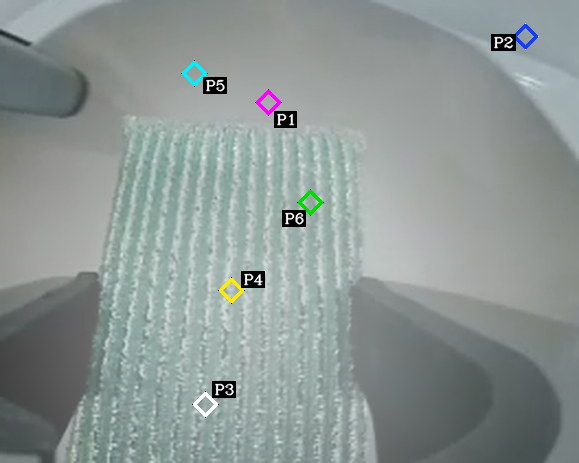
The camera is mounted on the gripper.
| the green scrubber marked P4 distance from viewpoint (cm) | 9.1 |
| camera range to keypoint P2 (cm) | 21.5 |
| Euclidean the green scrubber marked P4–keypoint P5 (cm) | 13.4 |
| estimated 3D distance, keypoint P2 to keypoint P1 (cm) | 22.0 |
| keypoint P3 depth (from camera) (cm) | 8.3 |
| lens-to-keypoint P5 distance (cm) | 16.7 |
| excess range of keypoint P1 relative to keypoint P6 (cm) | 8.3 |
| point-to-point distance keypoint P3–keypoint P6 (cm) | 6.1 |
